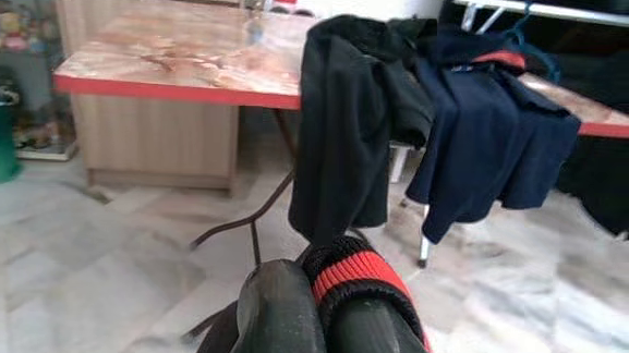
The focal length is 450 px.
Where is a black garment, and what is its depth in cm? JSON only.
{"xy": [363, 102], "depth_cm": 56.5}
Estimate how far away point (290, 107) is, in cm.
58.8
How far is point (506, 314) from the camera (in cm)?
139.2
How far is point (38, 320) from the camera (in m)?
1.133
